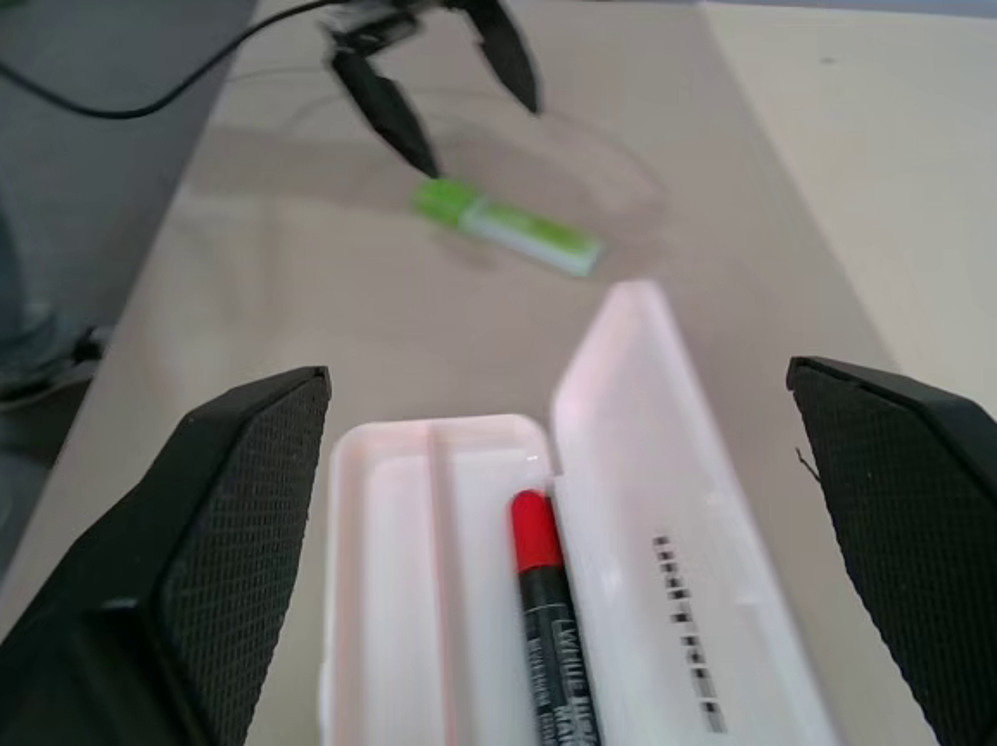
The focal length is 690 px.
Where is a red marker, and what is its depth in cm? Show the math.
Pixel: (548, 610)
Edge pixels: (523, 624), (574, 616)
Apparent span = √((574 - 523)² + (624 - 616)²) = 52 px
Actual span ≈ 1.7 cm
Depth = focal length × actual span / apparent span = 690 × 1.7 / 52 = 22.6 cm
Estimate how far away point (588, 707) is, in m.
0.203
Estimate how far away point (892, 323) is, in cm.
32.8
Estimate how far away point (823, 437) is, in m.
0.093
